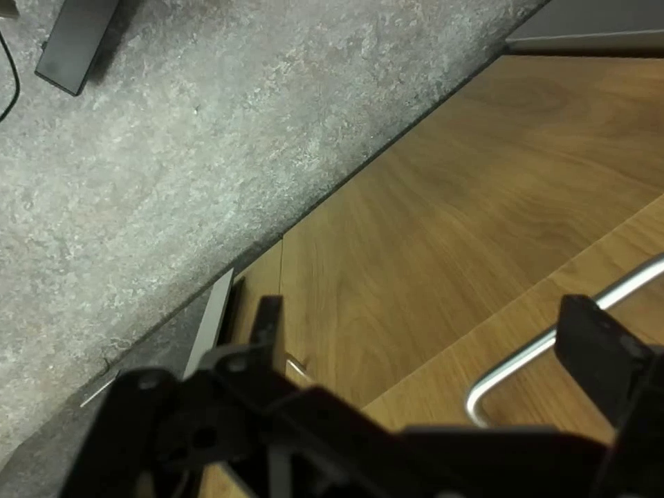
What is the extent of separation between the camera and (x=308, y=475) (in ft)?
0.333

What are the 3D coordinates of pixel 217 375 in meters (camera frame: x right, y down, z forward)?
(-0.025, 0.028, 0.111)

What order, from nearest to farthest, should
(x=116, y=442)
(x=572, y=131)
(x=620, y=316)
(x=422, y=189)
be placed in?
(x=116, y=442)
(x=620, y=316)
(x=572, y=131)
(x=422, y=189)

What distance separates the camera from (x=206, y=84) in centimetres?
89.5

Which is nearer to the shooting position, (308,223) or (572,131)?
(572,131)

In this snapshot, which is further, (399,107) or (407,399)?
(399,107)

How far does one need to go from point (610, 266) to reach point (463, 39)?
74.2 centimetres

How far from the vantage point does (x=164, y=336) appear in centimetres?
82.8

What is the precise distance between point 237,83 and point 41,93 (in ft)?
1.119

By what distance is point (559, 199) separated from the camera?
39.6 centimetres

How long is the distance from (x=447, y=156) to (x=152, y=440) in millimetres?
585

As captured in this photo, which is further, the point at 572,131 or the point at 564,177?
the point at 572,131

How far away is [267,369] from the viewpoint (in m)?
0.114

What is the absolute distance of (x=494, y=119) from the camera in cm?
61.2

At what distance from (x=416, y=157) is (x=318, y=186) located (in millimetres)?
305

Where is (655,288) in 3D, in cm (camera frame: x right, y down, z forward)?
(14.9, 1.8, 23.9)

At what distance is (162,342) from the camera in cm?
80.4

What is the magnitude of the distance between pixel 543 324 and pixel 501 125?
1.227 feet

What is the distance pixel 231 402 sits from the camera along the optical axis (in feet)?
0.355

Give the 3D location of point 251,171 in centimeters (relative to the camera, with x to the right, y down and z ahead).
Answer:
(-15.3, -14.6, 95.5)

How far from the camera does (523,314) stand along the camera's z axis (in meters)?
0.282

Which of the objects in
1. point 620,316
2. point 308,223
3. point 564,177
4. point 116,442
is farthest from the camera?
point 308,223

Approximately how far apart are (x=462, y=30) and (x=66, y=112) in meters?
0.712
